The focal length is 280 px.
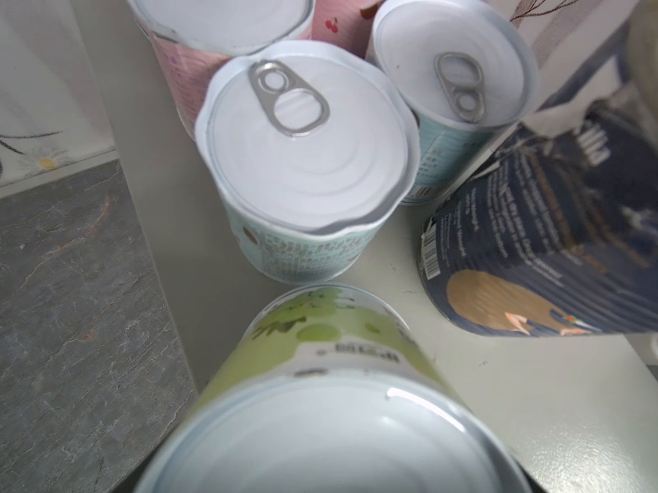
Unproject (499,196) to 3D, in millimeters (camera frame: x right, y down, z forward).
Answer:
(55, -15, 88)

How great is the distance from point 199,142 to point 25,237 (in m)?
0.582

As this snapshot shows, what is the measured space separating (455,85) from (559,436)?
15.6 cm

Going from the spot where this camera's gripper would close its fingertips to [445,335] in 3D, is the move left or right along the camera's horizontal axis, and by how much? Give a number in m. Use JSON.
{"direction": "right", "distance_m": 0.058}

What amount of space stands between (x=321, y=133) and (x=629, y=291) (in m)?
0.092

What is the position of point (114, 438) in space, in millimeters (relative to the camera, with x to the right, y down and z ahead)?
(-298, 249, 386)

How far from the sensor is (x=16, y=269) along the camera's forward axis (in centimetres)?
43.4

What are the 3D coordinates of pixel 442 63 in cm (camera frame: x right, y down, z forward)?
(4.6, -7.0, 11.1)

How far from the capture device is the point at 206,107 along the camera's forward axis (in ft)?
0.292

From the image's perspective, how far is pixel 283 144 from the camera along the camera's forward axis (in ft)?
0.291

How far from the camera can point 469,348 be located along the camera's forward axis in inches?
5.39

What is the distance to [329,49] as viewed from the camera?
0.103 m

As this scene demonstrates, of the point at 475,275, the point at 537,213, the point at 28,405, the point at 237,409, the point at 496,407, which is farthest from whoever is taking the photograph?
the point at 28,405

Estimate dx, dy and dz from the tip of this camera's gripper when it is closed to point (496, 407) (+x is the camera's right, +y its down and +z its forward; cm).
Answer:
(7.9, 2.1, 3.5)

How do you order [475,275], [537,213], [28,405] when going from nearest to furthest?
[537,213], [475,275], [28,405]

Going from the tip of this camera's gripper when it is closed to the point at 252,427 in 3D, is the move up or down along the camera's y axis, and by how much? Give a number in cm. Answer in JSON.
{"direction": "up", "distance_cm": 2.2}

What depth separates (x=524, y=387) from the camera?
0.135m

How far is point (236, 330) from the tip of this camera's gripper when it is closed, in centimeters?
5.4

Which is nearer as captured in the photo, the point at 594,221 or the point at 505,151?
the point at 594,221

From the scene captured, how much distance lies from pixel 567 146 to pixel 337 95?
69mm

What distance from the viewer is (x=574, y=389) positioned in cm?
13.8

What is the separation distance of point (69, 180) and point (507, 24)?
0.654m

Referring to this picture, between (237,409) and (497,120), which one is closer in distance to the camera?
(237,409)

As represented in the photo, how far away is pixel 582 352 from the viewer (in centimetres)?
14.4

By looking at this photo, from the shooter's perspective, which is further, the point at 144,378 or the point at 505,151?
the point at 144,378

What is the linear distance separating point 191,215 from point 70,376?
44.3cm

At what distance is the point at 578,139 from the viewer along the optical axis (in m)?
0.062
